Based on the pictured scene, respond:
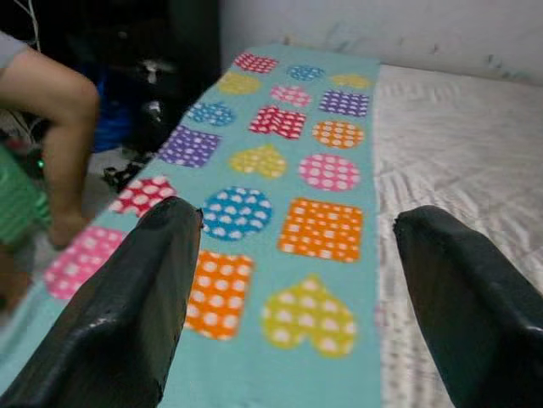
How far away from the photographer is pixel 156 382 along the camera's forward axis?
7.1 centimetres

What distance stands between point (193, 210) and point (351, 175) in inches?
25.76

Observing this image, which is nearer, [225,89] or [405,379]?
[405,379]

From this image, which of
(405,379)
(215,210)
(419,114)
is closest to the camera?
(405,379)

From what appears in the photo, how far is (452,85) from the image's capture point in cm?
111.9

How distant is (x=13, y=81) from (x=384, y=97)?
3.109 ft

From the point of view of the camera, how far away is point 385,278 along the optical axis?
528mm

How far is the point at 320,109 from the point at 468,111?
43.0 cm

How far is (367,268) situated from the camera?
53.9 centimetres

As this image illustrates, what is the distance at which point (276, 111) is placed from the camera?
0.900 metres

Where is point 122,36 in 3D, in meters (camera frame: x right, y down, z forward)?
(-0.437, -0.494, 1.032)

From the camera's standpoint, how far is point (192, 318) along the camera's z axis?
0.459 m

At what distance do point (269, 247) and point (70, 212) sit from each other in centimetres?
68.7

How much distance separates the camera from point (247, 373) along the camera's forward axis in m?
0.410

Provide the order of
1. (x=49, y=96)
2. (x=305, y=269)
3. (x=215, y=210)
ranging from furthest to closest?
(x=49, y=96) → (x=215, y=210) → (x=305, y=269)

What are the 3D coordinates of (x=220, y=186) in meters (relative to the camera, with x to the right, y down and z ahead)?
(-0.096, -0.032, 0.670)

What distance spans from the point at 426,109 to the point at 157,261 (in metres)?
1.052

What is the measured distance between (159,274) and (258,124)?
80.8cm

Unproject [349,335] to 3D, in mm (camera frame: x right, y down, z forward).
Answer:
(103, 171, 453)

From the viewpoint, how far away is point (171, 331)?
0.258ft

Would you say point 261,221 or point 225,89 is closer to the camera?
point 261,221

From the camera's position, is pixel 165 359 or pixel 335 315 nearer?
pixel 165 359

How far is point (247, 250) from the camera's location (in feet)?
1.820
